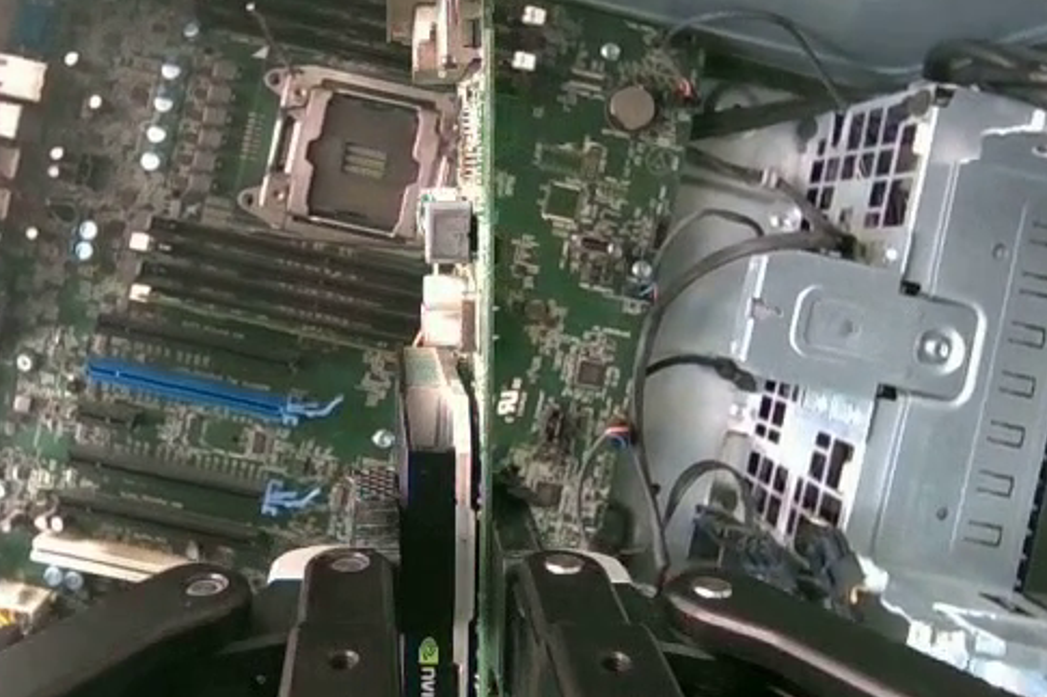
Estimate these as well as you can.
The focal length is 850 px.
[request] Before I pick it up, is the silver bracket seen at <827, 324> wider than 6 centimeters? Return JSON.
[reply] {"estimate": false}
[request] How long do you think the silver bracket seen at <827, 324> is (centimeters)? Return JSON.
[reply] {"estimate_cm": 8.8}
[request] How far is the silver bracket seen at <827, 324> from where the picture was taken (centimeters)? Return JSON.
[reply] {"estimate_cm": 31.1}
